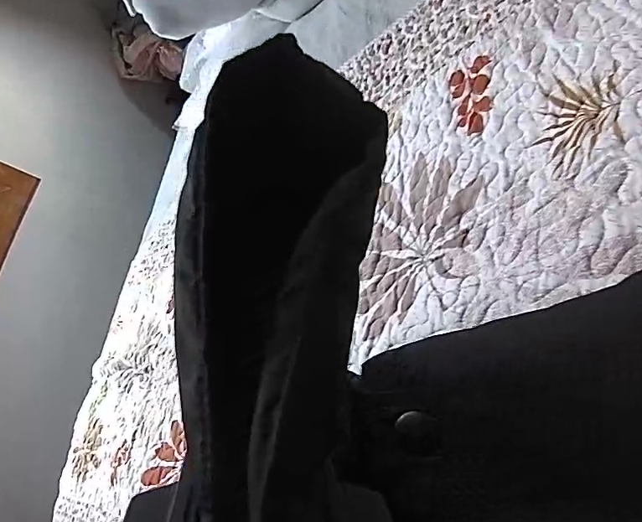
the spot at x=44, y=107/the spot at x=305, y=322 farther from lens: the spot at x=44, y=107
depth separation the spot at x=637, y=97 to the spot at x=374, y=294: 177mm
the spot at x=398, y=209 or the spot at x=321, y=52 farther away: the spot at x=321, y=52
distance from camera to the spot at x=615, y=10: 311mm
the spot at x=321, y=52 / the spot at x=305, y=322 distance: 800mm
